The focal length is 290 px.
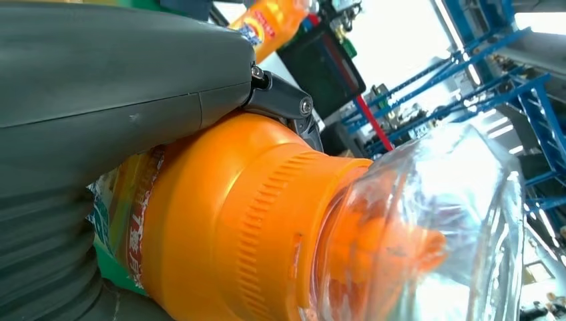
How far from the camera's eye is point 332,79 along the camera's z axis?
1.531m

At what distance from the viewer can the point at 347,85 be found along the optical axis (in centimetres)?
152.3

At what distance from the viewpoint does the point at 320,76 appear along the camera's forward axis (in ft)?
5.055

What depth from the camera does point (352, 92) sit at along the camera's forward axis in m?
1.524
